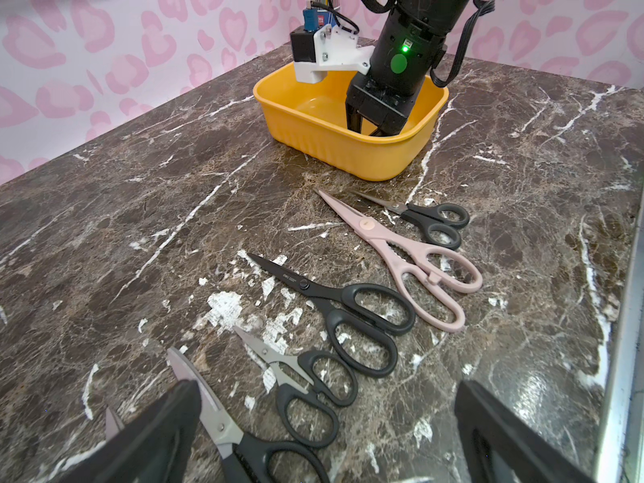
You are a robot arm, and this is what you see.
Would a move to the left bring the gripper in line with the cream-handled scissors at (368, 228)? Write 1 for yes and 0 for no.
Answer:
0
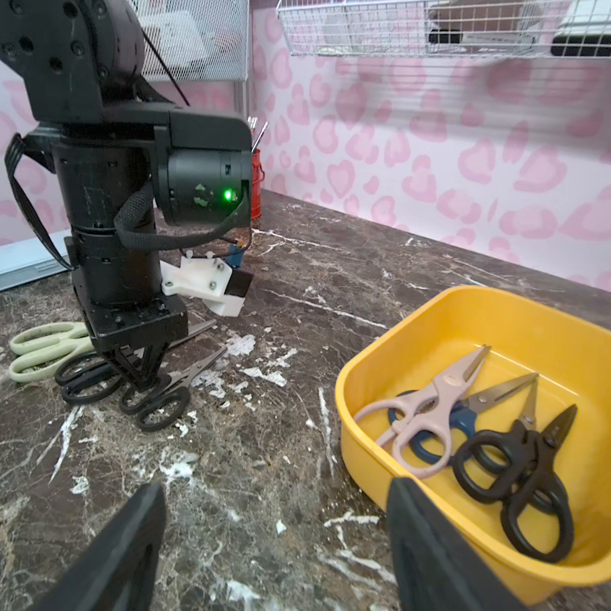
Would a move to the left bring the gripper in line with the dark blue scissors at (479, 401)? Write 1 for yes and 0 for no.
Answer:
0
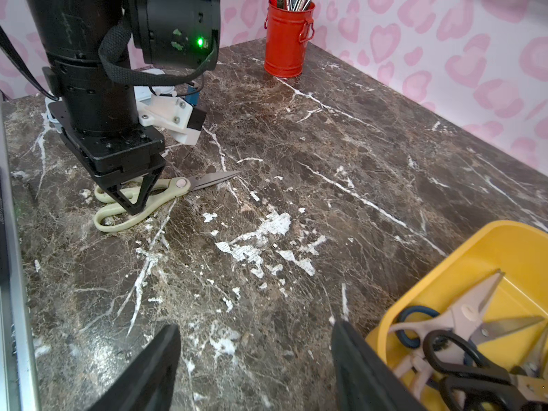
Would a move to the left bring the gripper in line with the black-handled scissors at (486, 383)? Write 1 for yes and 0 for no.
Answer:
0
